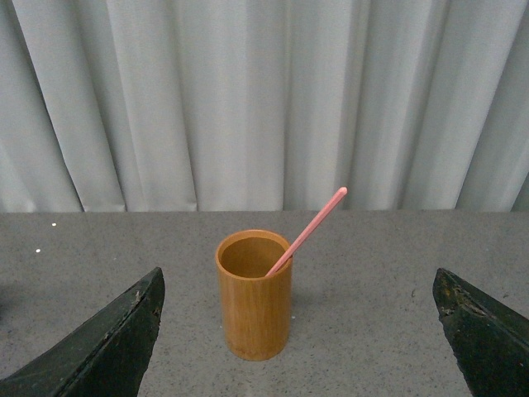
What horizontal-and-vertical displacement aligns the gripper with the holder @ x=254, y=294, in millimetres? 19 millimeters to the left / 168 millimeters down
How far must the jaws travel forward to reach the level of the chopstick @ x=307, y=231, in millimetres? about 182 millimeters
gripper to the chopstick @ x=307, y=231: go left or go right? right
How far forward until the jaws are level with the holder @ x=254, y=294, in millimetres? about 157 millimeters
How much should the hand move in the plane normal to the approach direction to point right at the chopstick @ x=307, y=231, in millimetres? 32 millimeters to the right / 111 millimeters down
